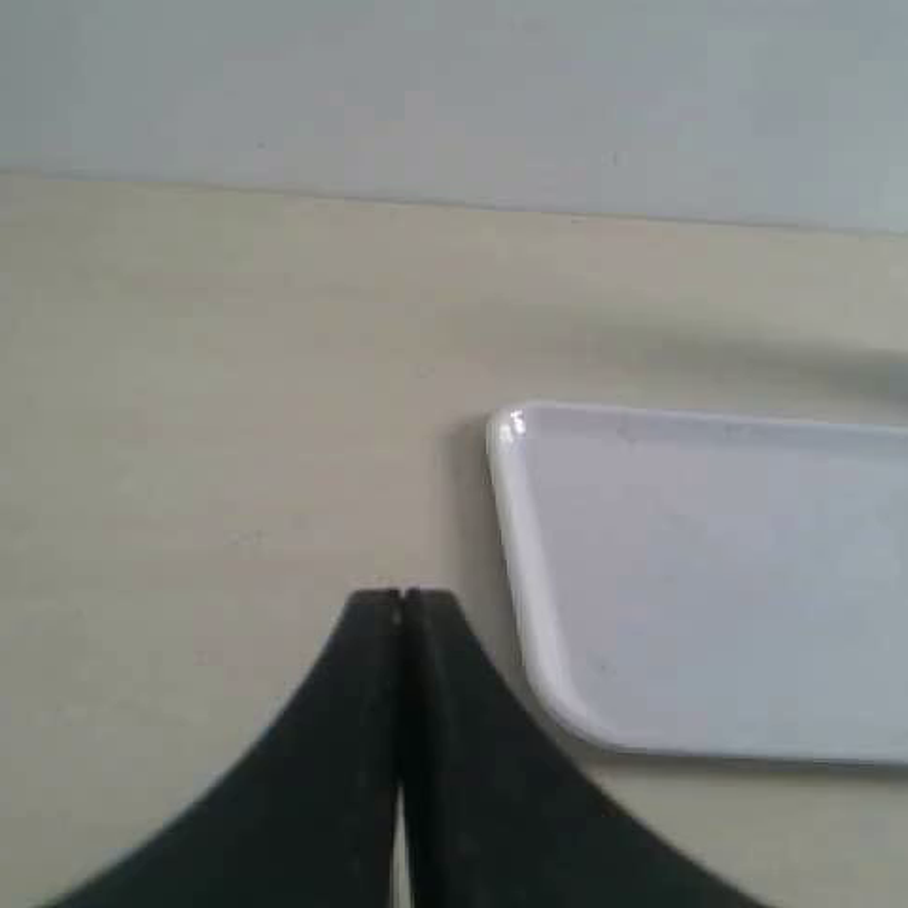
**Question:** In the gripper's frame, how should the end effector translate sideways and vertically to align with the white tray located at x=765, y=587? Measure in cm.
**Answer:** Go 15.2 cm to the right and 13.7 cm down.

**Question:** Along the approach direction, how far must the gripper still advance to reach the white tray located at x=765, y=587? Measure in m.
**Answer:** 0.245 m more.

